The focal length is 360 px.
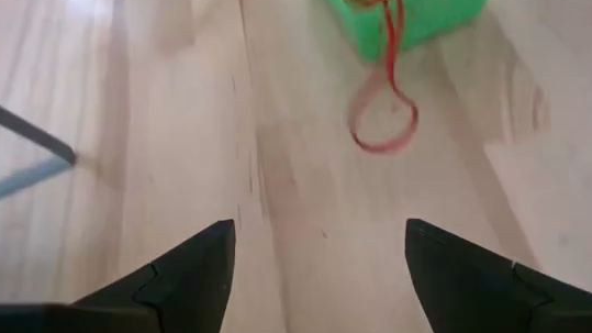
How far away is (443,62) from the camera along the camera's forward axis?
0.252m

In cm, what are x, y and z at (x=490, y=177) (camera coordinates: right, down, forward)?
(11.4, 0.6, 20.9)

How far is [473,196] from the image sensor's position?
0.207 meters

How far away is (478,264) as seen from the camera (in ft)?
0.244

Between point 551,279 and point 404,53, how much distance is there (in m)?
0.224

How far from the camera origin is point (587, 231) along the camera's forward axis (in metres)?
0.185

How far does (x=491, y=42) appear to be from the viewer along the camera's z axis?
0.249 m

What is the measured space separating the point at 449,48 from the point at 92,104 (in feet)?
1.004

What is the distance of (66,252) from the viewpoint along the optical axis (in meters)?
0.263

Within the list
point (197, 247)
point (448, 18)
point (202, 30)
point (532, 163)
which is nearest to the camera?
point (197, 247)

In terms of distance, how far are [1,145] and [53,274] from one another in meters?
0.161

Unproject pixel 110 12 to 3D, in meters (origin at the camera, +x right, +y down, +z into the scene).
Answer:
(-0.199, -0.165, 0.380)

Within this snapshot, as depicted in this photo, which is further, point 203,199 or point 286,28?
point 286,28

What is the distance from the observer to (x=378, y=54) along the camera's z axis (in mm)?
256

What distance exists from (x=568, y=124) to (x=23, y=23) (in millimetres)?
546

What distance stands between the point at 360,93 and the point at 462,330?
0.658 feet

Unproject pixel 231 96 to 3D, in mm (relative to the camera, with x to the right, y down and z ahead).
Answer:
(-52, -57, 287)

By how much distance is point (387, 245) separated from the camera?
207mm

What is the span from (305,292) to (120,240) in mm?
144

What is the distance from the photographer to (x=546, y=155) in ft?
0.678

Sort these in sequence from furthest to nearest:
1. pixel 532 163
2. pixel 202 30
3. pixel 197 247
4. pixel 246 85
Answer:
1. pixel 202 30
2. pixel 246 85
3. pixel 532 163
4. pixel 197 247

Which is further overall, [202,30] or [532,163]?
[202,30]

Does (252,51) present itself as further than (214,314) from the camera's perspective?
Yes
